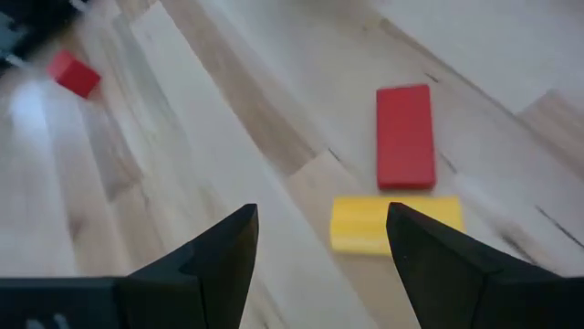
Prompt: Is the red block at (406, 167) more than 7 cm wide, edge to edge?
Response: No

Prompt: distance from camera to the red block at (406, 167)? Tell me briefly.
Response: Looks like 15.8 cm.

